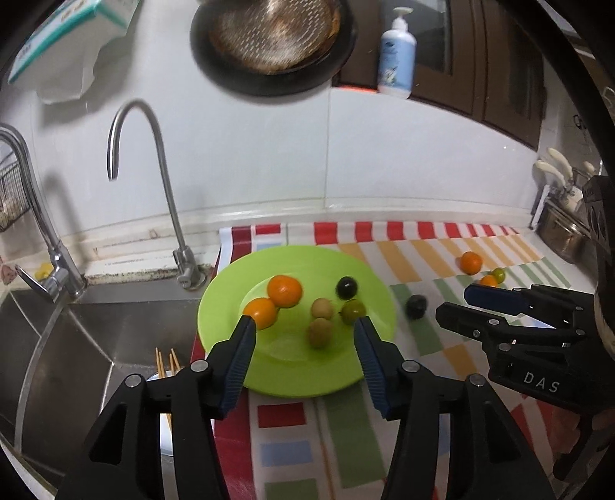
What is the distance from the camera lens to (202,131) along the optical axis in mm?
289

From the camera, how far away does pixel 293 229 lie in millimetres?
390

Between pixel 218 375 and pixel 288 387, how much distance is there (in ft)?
0.419

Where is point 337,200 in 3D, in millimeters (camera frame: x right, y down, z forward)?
(57, -106, 399)

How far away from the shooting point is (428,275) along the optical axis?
329mm

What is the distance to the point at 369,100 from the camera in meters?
0.296

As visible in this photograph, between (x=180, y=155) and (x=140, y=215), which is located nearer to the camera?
(x=180, y=155)

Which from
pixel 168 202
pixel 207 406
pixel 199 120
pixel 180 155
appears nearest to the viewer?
pixel 207 406

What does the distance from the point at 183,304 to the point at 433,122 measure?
1.672 feet

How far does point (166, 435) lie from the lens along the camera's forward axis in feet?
0.468

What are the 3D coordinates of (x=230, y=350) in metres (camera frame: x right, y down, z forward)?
(-0.030, 0.036, 0.087)

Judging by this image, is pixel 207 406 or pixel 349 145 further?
pixel 349 145

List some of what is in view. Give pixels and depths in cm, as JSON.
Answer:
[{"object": "green plate", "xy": [231, 308], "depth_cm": 26.2}]

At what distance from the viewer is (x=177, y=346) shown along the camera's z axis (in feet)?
0.804

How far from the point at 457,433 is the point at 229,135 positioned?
38.6 centimetres

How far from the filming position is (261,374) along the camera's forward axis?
0.192 meters

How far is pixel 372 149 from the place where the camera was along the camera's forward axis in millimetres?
350

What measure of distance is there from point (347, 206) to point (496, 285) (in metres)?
0.289
